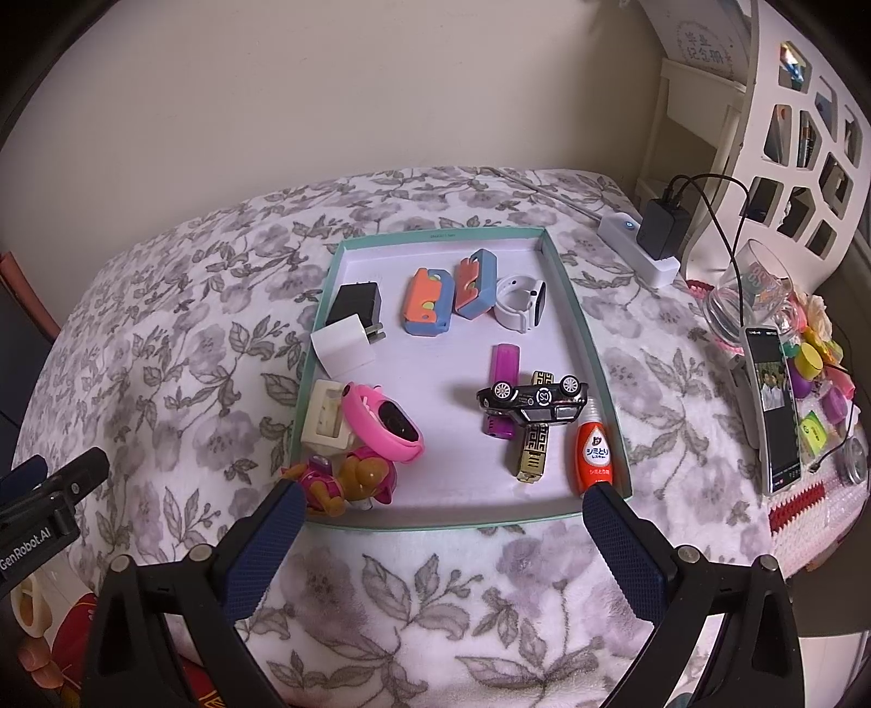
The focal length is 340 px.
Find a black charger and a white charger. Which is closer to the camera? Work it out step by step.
Black charger: pixel (353, 303), depth ~ 28.7 cm
White charger: pixel (344, 345), depth ~ 25.1 cm
Compare the depths: 25.1 < 28.7
Answer: white charger
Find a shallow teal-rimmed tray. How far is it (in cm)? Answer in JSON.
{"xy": [577, 321], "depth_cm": 27.5}
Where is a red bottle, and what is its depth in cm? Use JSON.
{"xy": [593, 452], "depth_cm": 21.3}
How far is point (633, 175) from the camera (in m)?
0.49
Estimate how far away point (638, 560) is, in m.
0.07
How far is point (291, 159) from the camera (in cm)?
47.3
